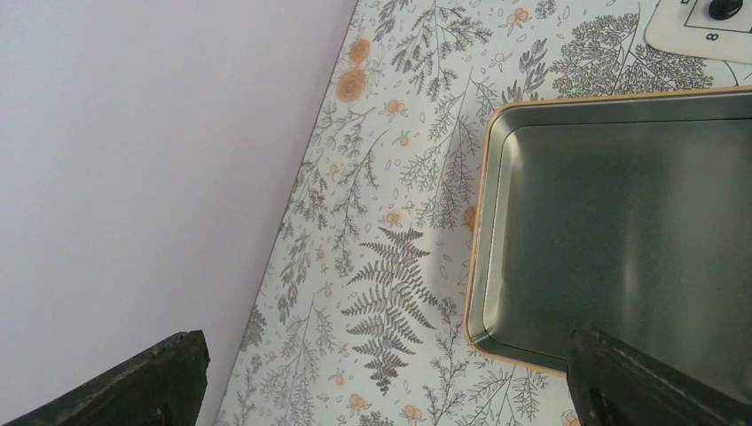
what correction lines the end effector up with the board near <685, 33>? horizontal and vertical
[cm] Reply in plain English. Approximately 22.0 centimeters right and 7.3 centimeters up.
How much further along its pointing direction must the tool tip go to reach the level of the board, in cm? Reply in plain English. About 23.8 centimeters.
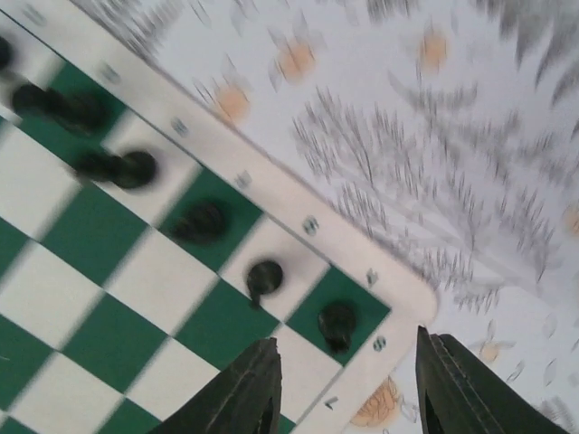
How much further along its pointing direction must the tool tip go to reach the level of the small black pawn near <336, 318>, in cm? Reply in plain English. About 6.8 centimeters.
